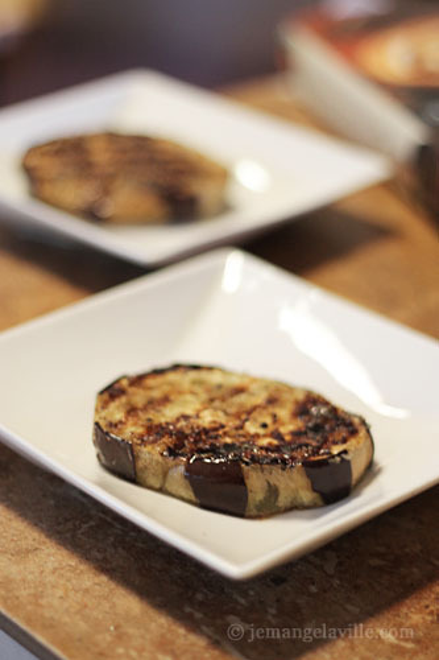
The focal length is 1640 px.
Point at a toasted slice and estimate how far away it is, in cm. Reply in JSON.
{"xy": [231, 441], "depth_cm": 58.9}
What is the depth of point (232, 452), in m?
0.58
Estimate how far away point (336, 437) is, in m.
0.59
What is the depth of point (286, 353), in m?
0.69
